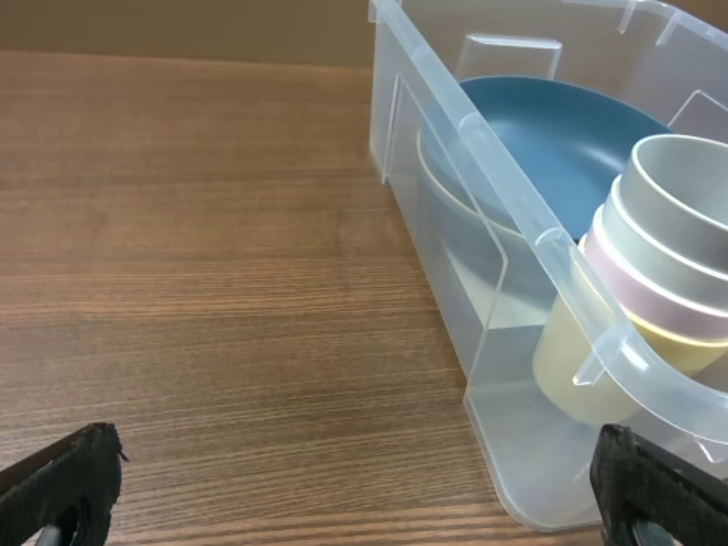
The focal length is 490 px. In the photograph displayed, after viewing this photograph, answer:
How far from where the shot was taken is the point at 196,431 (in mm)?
239

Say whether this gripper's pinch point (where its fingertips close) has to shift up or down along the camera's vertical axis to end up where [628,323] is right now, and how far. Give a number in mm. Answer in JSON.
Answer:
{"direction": "up", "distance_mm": 19}

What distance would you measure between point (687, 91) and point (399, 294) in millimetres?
301

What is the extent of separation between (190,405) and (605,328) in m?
0.197

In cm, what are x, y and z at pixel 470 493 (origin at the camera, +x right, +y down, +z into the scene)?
(5.1, 10.5, 23.4)

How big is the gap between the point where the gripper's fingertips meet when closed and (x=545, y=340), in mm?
127

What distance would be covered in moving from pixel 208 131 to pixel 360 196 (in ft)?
0.518

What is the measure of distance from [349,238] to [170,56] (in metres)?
0.352

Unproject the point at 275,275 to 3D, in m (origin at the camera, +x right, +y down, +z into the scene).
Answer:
(-0.058, 0.001, 0.322)

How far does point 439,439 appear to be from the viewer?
0.830ft

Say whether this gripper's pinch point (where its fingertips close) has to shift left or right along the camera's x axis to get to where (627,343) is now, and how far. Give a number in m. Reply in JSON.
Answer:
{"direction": "right", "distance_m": 0.076}

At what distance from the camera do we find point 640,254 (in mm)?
189

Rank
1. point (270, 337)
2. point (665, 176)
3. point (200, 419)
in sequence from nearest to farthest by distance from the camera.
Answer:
point (665, 176), point (200, 419), point (270, 337)

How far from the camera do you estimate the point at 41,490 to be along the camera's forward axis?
72 millimetres

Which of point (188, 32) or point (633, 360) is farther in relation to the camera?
point (188, 32)

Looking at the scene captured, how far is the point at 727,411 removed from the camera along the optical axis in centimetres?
12.3

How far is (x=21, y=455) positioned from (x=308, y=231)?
213 millimetres

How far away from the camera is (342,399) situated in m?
0.263

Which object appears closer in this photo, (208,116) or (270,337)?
(270,337)

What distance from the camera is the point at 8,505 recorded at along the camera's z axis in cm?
6.5

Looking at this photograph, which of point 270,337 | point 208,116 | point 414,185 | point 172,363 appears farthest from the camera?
point 208,116

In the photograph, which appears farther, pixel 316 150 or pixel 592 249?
pixel 316 150

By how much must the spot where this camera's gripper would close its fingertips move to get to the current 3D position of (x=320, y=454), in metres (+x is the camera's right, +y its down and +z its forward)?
(-0.019, 0.054, 0.144)

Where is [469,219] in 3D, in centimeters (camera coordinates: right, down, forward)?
(5.2, -2.6, 24.3)

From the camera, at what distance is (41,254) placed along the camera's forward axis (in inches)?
12.22

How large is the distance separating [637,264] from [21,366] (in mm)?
297

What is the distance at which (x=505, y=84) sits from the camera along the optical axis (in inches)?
15.55
